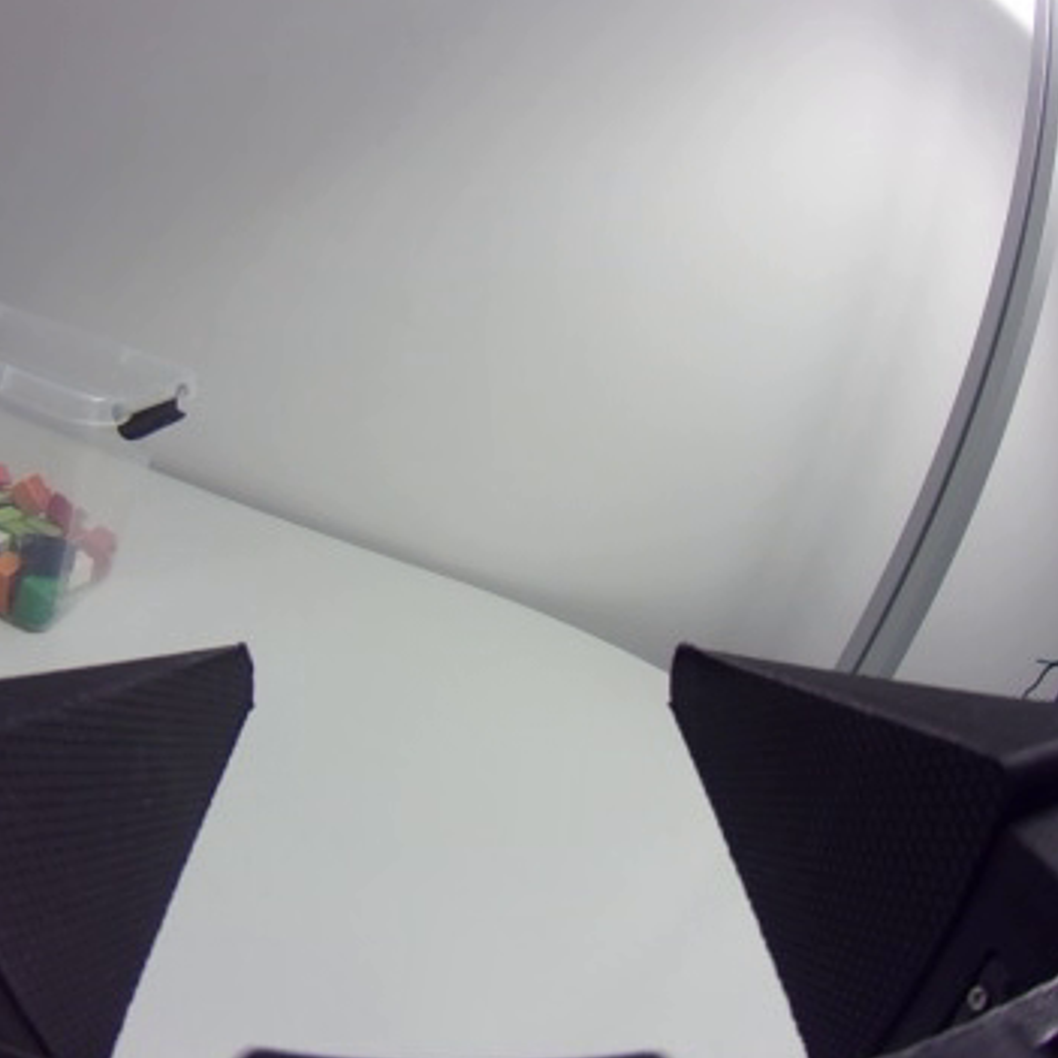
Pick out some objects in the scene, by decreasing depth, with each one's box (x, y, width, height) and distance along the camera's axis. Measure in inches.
- colored cube: [9, 576, 51, 54], 15.3 in
- colored cube: [15, 534, 54, 45], 15.0 in

